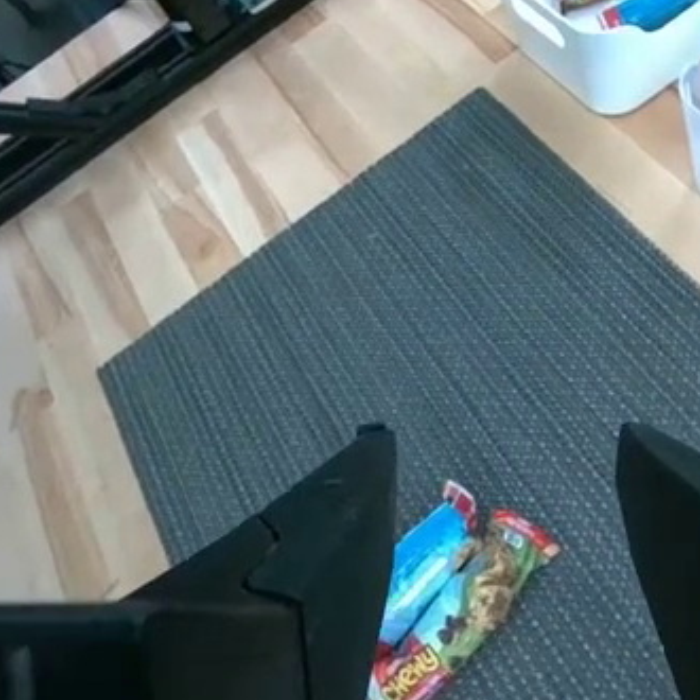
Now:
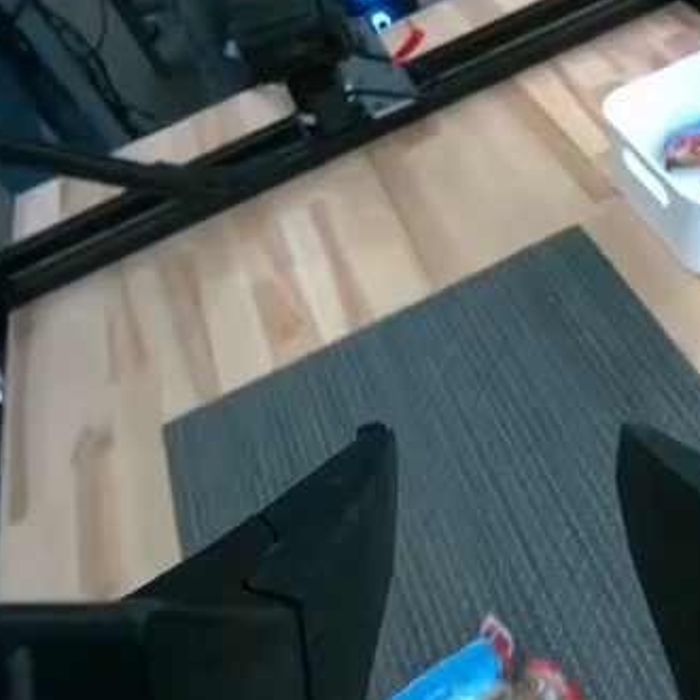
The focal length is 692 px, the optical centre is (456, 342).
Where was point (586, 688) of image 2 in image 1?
[552, 528]
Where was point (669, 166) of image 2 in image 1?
[564, 9]
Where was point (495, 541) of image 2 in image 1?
[445, 412]
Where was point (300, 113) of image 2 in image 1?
[173, 22]
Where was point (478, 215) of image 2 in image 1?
[378, 96]
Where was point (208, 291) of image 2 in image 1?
[116, 227]
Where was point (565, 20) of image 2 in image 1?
out of view
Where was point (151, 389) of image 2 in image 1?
[78, 336]
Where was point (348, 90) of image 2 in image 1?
out of view
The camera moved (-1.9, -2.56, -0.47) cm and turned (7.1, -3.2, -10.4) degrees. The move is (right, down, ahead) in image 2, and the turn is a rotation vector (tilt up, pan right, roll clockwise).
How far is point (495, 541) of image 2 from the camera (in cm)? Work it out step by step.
Match in image 1: (445, 412)
Lens distortion: small
Without the rotation = (445, 412) rotated by (-7.1, 3.2, 10.4) degrees = (463, 500)
Shift in y = 500 - 541 = -41 px
Pixels from centre = 500 - 342 = 158 px
Depth = (focal length * move down - pixels from centre * move ahead) / shift = (692 * (-2.56) - 158 * (-0.47)) / (-41) = (-1771.52 - (-74.26)) / (-41) = -1697.26 / (-41) = 41.4 cm
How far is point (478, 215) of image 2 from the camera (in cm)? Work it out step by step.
Match in image 1: (378, 96)
Lens distortion: small
Without the rotation = (378, 96) rotated by (-7.1, 3.2, 10.4) degrees = (455, 183)
Shift in y = 183 - 215 = -32 px
Pixels from centre = 183 - 342 = -159 px
Depth = (focal length * move down - pixels from centre * move ahead) / shift = (692 * (-2.56) - (-159) * (-0.47)) / (-32) = (-1771.52 - 74.73) / (-32) = -1846.25 / (-32) = 57.7 cm
